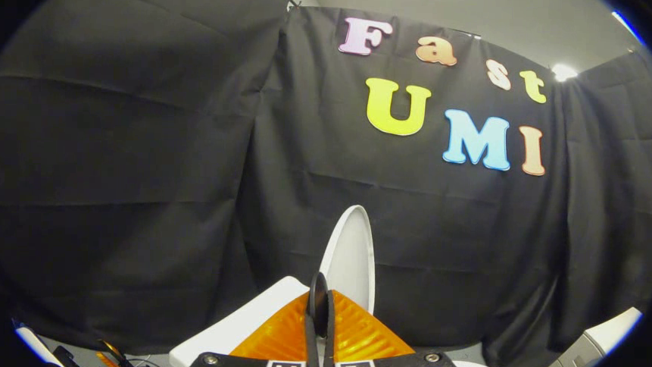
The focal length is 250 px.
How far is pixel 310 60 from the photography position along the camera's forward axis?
1.091 metres

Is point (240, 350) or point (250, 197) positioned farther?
point (250, 197)

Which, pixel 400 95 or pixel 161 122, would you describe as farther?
pixel 400 95

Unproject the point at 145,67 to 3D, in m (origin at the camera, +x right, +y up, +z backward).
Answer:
(-0.538, 0.406, -0.513)

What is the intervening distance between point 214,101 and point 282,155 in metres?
0.380

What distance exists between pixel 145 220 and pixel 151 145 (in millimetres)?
256

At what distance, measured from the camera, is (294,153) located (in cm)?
101.2

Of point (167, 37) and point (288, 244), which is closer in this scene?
point (167, 37)

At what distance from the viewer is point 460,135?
1006 millimetres

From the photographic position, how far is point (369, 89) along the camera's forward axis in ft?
3.499

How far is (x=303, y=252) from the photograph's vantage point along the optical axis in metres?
0.939

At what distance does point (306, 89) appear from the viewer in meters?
1.049

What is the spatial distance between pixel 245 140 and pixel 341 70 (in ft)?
1.947

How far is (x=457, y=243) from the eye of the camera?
92.9 cm

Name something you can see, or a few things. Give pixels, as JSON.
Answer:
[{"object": "toilet lid", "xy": [353, 259]}]

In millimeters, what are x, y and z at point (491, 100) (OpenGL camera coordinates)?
(849, 502, -1011)

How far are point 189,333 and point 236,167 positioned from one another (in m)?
0.789

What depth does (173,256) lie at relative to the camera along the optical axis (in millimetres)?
679
